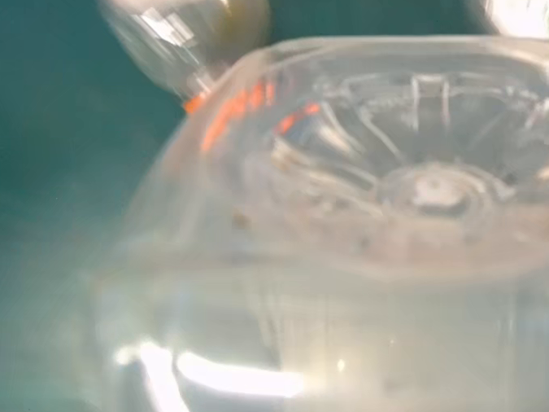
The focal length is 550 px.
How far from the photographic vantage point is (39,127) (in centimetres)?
30.4

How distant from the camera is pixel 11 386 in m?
0.326

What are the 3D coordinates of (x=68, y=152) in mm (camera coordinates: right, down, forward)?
(-95, -28, 302)

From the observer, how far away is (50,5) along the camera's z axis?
29.3cm

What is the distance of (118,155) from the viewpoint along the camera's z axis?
29.5 centimetres

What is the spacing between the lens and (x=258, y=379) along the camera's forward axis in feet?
0.853

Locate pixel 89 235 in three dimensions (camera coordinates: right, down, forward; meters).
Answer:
(-0.083, 0.009, 0.305)

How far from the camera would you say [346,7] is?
255 millimetres

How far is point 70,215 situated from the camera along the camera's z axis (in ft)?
1.005

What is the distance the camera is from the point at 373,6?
0.823 feet

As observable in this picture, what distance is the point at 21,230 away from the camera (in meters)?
0.314
